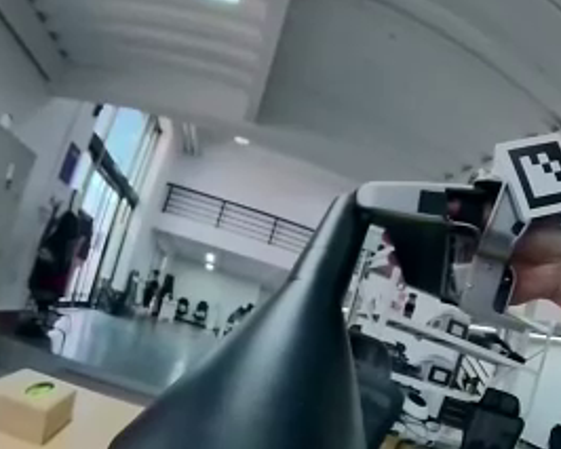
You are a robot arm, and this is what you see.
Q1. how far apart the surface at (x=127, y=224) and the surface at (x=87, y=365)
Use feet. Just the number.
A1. 9.5

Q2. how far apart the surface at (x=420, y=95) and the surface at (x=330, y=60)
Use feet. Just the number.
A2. 2.2

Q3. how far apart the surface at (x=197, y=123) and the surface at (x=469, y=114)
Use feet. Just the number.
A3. 7.1

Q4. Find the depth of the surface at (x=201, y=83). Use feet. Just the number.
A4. 9.1

